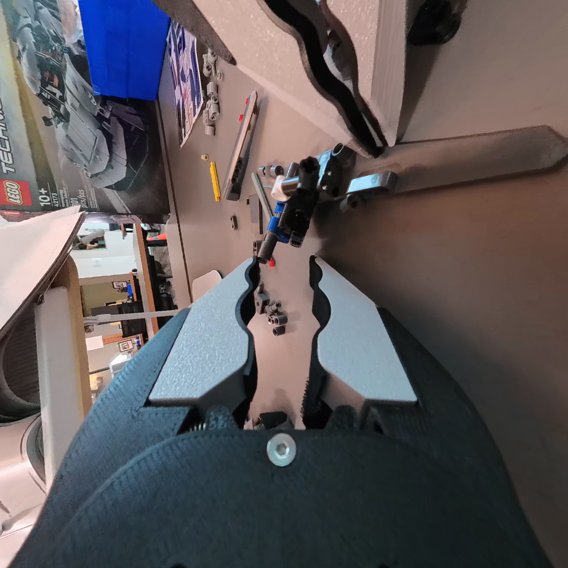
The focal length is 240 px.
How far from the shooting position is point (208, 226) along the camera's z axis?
0.321m

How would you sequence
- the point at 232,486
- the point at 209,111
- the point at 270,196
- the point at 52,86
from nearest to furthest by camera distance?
the point at 232,486
the point at 270,196
the point at 209,111
the point at 52,86

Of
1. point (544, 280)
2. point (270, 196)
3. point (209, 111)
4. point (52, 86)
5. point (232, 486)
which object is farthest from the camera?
point (52, 86)

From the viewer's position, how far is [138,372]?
0.069 meters

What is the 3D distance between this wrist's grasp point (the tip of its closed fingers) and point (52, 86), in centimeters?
57.2

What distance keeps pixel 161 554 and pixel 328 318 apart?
0.237 ft

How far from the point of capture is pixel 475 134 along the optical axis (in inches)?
3.14

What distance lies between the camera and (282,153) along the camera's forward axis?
167 mm

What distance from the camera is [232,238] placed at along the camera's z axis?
259 mm

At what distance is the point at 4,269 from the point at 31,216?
0.700ft

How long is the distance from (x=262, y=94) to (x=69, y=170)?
0.446 m

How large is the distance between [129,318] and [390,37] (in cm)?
36.2

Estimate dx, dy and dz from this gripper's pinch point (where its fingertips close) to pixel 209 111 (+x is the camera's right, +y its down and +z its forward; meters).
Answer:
(-0.076, -0.162, 0.093)

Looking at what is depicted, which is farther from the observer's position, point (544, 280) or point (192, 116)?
point (192, 116)

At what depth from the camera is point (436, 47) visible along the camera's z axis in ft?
0.280

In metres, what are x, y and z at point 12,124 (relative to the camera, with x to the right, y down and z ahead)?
(-0.437, -0.257, 0.384)

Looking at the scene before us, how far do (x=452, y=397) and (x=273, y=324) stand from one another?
157 millimetres

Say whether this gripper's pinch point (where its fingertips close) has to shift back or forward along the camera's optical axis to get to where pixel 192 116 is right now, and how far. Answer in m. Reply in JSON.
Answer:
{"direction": "forward", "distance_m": 0.141}

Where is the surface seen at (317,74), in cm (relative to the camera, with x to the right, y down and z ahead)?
(1.2, -7.5, 8.6)

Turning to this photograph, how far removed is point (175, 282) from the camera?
57.8 cm

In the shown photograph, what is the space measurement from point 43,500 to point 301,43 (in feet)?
1.254

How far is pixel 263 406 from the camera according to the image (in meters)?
0.252

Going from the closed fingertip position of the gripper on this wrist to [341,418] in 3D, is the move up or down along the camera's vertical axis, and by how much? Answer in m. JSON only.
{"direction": "down", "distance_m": 0.048}

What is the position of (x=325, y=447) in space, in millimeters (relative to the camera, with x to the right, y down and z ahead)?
(9, 34, 49)

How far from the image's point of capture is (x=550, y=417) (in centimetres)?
7.4

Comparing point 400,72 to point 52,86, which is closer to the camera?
point 400,72
